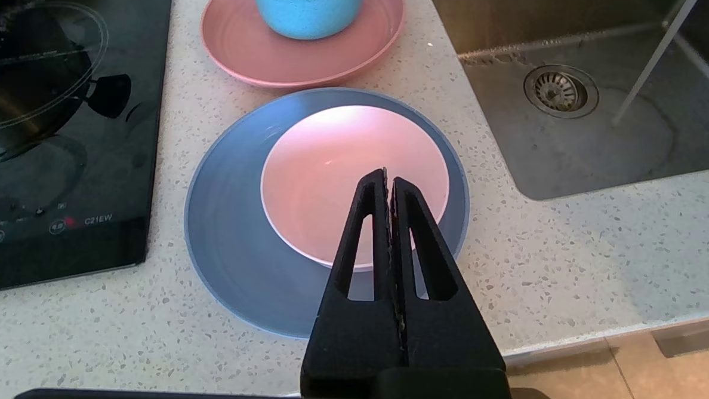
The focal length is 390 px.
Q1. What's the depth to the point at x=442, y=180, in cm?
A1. approx. 24.1 cm

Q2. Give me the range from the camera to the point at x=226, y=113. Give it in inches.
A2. approx. 13.5 in

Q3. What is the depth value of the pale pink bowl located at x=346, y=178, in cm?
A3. approx. 29.0 cm

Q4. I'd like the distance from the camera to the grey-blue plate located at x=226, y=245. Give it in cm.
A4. approx. 26.7 cm

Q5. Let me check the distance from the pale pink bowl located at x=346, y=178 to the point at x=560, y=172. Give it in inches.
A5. approx. 15.9 in

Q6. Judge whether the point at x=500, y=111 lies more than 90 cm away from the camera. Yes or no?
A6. no

